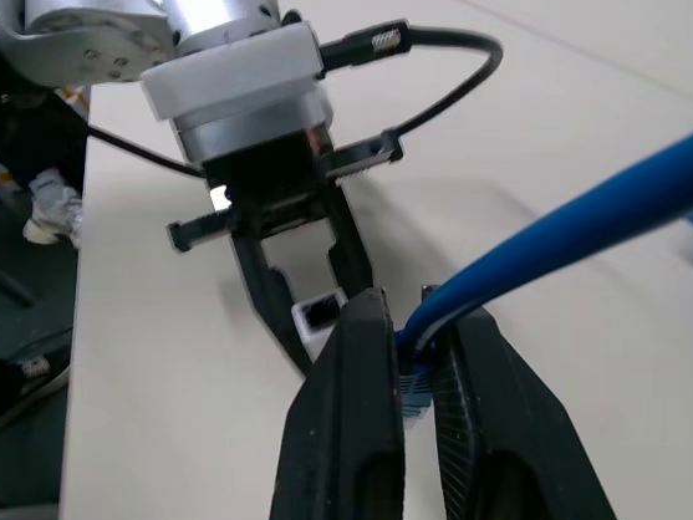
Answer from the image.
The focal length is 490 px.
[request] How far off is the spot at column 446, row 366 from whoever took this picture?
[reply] The camera is 2.9 in from the spot at column 446, row 366.
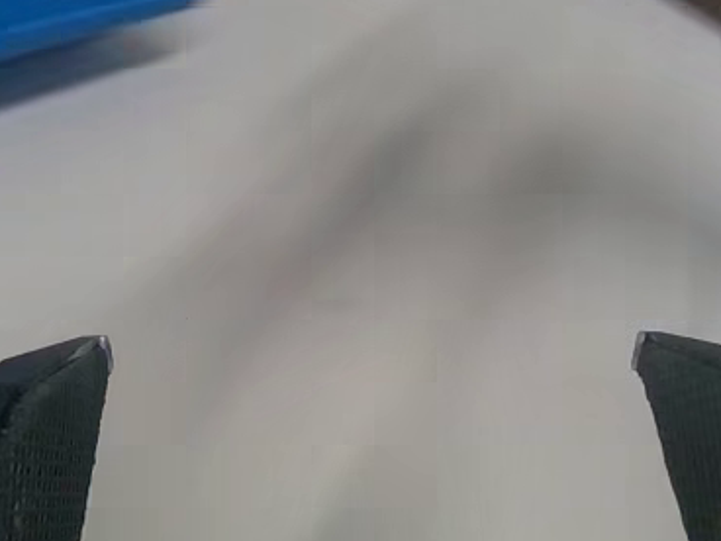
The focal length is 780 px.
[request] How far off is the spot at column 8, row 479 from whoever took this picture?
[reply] The camera is 2.7 in from the spot at column 8, row 479.
